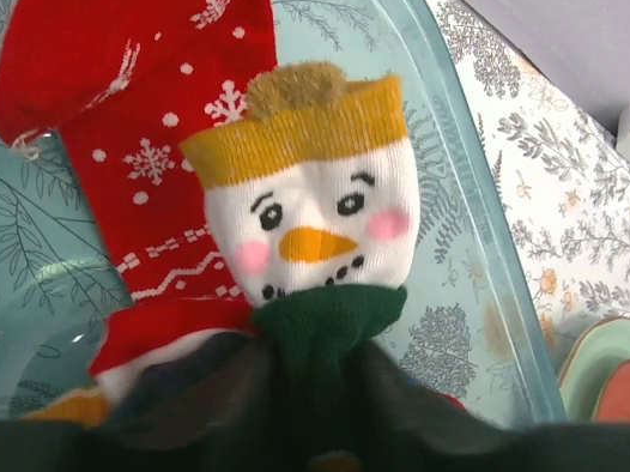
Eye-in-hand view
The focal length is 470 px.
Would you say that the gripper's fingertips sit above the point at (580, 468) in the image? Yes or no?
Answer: Yes.
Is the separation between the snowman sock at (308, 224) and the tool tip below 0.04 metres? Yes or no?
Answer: no
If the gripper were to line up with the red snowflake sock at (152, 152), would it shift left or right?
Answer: Left, that's it.
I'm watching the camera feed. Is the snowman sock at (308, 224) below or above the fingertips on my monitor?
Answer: The snowman sock at (308, 224) appears above the fingertips in the picture.
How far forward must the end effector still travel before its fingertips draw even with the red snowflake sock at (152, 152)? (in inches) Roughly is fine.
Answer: Looks like 2 inches.
